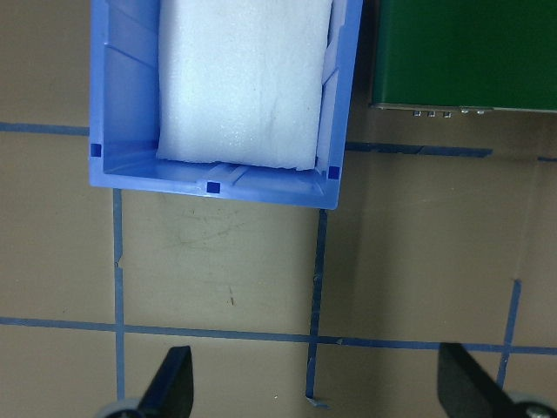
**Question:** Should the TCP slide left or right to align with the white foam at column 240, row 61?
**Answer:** Left

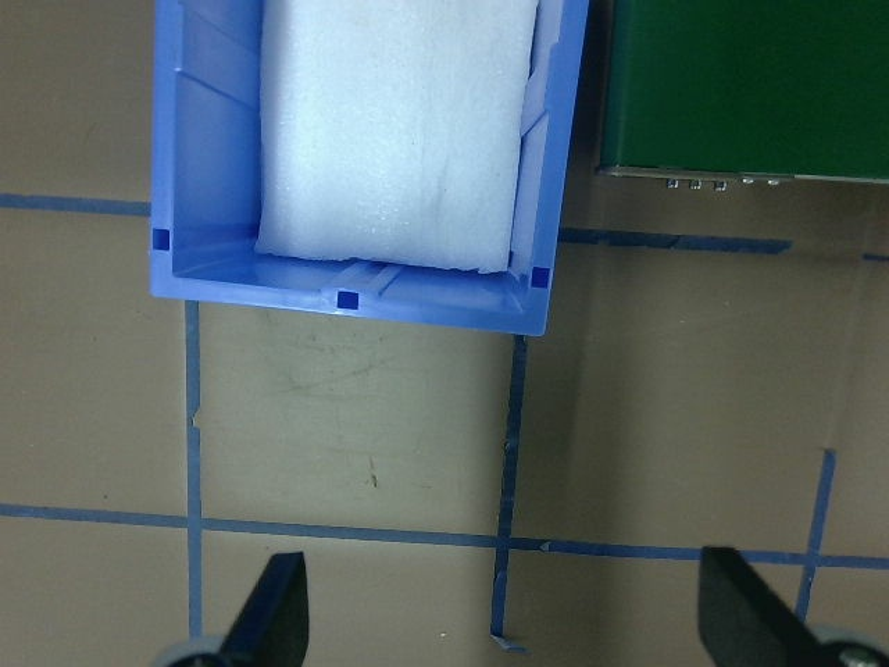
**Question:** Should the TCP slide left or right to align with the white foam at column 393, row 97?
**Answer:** Left

